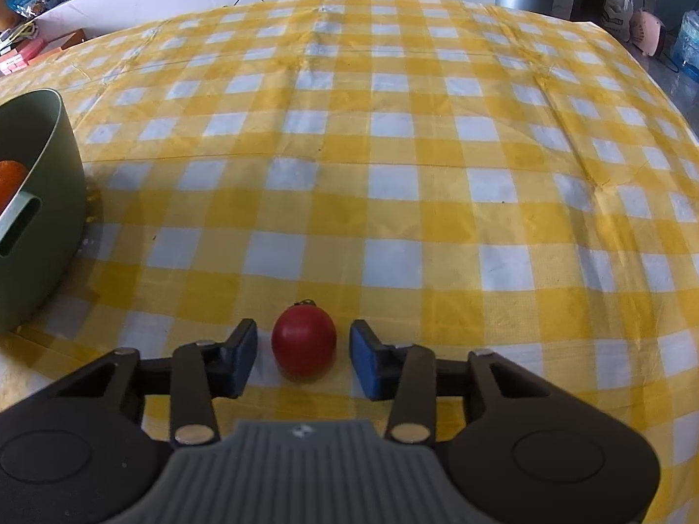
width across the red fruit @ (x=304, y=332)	3cm
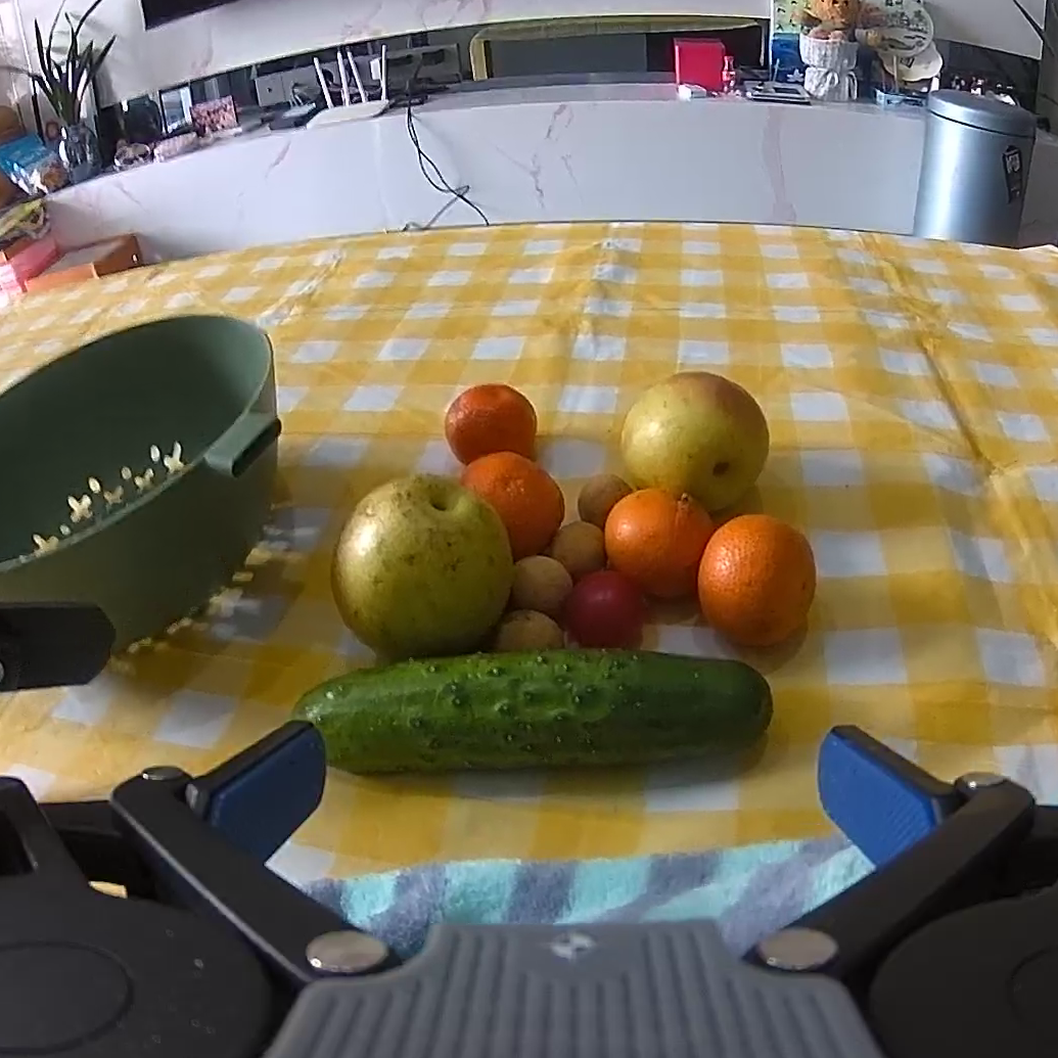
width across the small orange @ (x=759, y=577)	4cm
